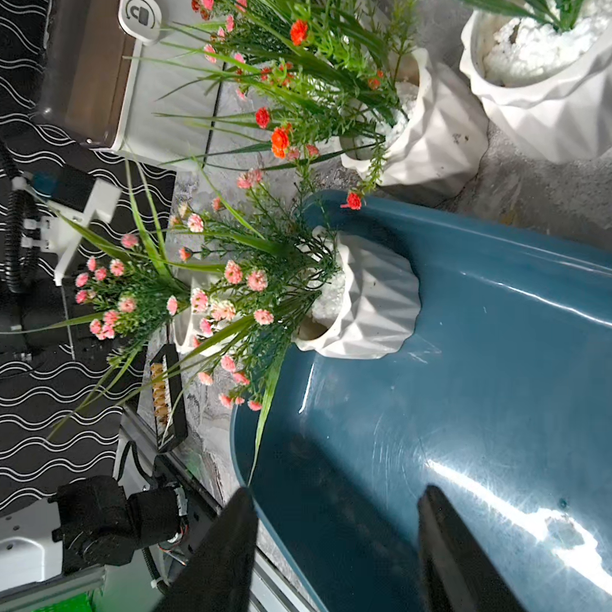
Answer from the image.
Operator: which one's closer to the fingertips, the potted gypsophila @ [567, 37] or the pink-blossomed pot @ [368, 333]?
Options: the pink-blossomed pot | the potted gypsophila
Robot: the pink-blossomed pot
Operator: Keeping the pink-blossomed pot @ [368, 333] where it is, which way must the white ribbed pot @ [563, 116] be moved to reach it, right or left?
Options: left | right
Robot: left
Operator: Moving the white ribbed pot @ [563, 116] toward the pink-blossomed pot @ [368, 333]: up or down, as seen in the picture?
Options: up | down
Robot: down
Operator: If the gripper moves 30 centimeters straight forward, do its fingertips undershoot the position level with the white ribbed pot @ [563, 116]?
Options: No | Yes
Robot: No
